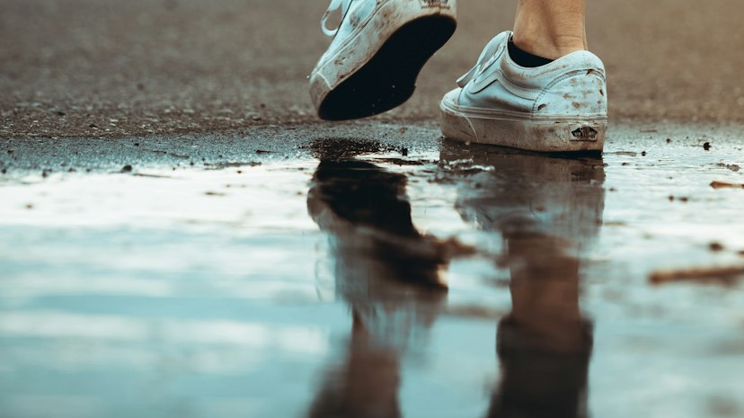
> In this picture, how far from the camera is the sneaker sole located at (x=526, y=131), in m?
2.81
